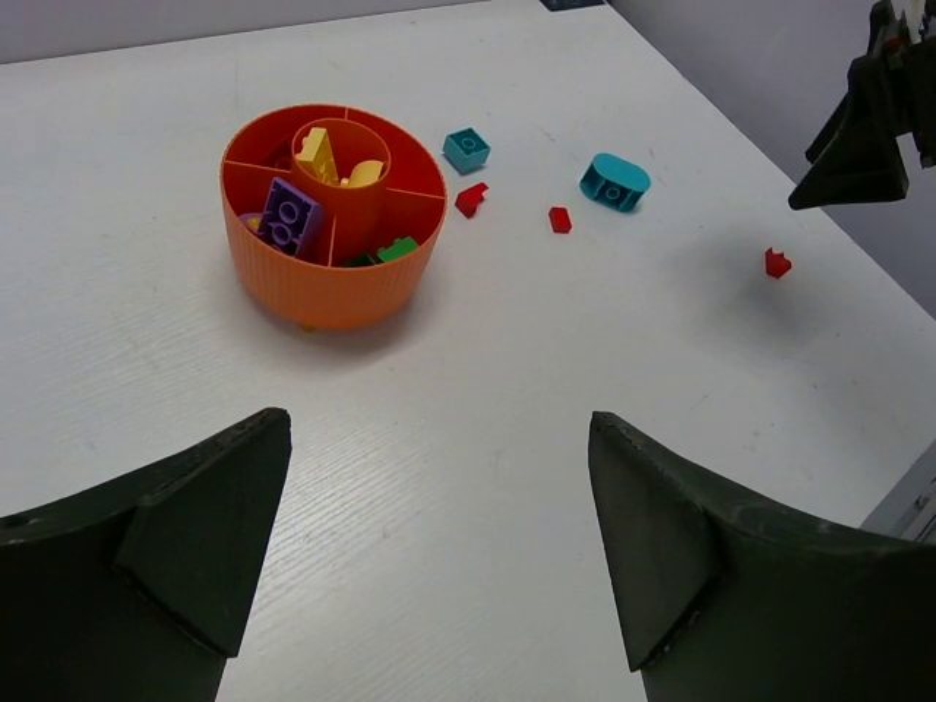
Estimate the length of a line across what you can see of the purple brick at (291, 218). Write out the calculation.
True span ≈ 3.6 cm
Edge pixels: (265, 209), (318, 229)
Apparent span = √((318 − 265)² + (229 − 209)²) = 57 px
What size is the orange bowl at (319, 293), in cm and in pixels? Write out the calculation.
True span ≈ 16.2 cm
Edge pixels: (333, 106), (333, 328)
Apparent span = 328 − 106 = 222 px
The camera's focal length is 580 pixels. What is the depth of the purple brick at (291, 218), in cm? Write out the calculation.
Depth = focal length × true span ÷ apparent span = 580 × 3.6 ÷ 57 = 36.6 cm
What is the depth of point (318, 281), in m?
0.35
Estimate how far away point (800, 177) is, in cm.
73.6
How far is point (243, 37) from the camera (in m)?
0.57
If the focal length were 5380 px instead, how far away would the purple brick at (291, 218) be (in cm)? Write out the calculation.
Depth = focal length × true span ÷ apparent span = 5380 × 3.6 ÷ 57 = 339.8 cm
